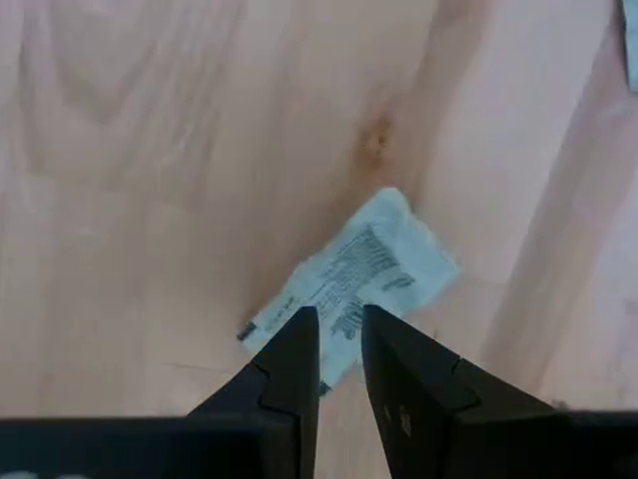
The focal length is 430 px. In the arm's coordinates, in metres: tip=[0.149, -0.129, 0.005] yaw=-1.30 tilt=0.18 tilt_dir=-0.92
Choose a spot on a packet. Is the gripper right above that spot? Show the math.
Packet: at (354, 284)
Going straight down, the gripper lands at: (322, 292)
Gap right in the picture: about 0.010 m
Gap up in the picture: about 0.002 m
Picture right, in the arm's axes = (cos(yaw), sin(yaw)) = (cos(-1.30), sin(-1.30)) = (0.267, -0.964)
Picture up, in the arm's axes = (-sin(yaw), cos(yaw)) = (0.964, 0.267)
Move = gap right * picture right + gap up * picture up = 0.010 * (0.267, -0.964) + 0.002 * (0.964, 0.267) = (0.005, -0.009) m
New position = tip + move = (0.149, -0.129) + (0.005, -0.009) = (0.154, -0.138) m
Distance to move = sqrt(0.005^2 + (-0.009)^2) = 0.010 m
Lined up (within 0.02 m)? 0.010 < 0.02, so yes
